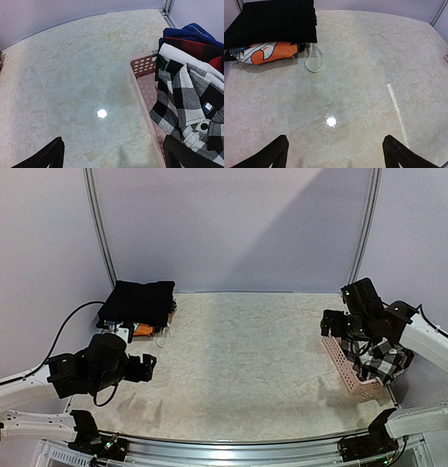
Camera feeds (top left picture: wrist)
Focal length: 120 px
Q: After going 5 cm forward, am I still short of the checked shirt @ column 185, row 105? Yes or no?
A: Yes
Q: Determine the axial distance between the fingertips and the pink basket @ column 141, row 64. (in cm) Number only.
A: 21.3
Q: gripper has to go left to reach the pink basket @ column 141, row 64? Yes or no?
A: No
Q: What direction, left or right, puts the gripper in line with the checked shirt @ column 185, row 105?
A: right
